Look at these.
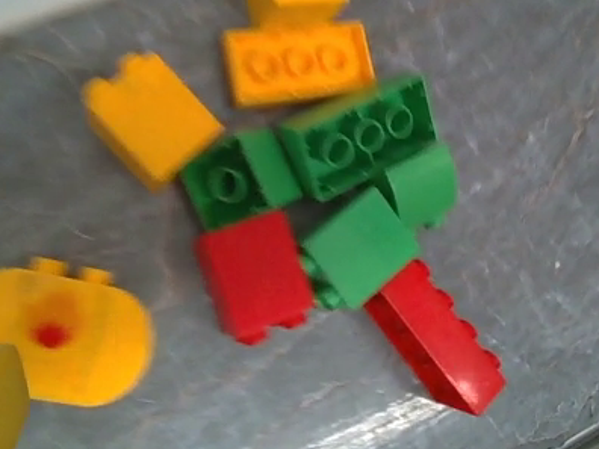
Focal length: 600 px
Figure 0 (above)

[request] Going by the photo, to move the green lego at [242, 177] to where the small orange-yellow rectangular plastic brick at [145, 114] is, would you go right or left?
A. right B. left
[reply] B.
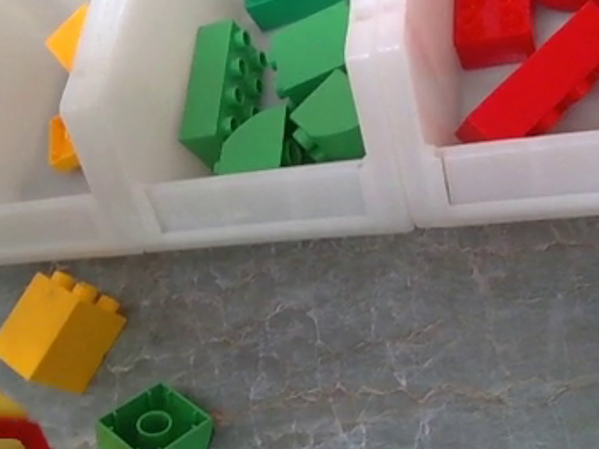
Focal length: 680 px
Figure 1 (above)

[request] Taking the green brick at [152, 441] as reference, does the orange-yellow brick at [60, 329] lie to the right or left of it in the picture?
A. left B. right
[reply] A.
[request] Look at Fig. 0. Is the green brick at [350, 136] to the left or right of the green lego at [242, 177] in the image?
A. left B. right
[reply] B.
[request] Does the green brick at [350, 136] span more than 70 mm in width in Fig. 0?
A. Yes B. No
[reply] B.
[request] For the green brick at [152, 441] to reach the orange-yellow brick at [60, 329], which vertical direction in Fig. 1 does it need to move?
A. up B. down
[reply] A.
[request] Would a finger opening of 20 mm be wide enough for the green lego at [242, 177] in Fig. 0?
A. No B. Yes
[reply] A.
